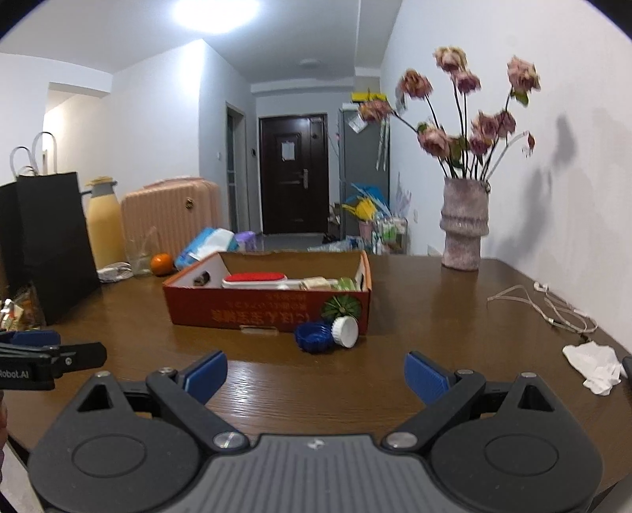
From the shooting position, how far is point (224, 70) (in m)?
2.94

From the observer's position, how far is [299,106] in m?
4.34

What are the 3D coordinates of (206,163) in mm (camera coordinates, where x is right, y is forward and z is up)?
(-1230, 2889, 1345)

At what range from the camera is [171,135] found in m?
2.58

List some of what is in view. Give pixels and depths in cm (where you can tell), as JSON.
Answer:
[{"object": "red-topped white container", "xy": [255, 279], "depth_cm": 57.6}, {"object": "white cap", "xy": [345, 330], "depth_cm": 38.9}, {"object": "blue ribbed cap", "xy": [314, 336], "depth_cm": 40.1}, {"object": "orange cardboard box", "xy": [221, 308], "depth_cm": 43.1}, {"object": "black bag", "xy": [51, 237]}, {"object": "white cable", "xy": [553, 308]}]

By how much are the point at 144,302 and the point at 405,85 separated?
740 millimetres

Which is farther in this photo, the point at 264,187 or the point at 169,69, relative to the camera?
the point at 264,187

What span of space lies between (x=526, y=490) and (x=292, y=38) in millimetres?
3821

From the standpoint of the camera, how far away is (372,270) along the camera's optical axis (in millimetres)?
715

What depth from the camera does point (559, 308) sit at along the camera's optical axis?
0.46 meters

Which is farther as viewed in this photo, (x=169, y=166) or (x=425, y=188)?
(x=169, y=166)

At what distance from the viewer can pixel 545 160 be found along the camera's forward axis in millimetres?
529

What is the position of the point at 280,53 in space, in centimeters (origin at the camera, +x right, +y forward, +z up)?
(-48.1, 292.4, 300.3)

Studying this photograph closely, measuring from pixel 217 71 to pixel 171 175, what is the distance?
4.901ft

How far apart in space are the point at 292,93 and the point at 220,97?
1.77 meters

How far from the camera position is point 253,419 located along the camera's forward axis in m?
0.27

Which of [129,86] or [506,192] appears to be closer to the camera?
[506,192]

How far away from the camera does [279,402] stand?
0.962 ft
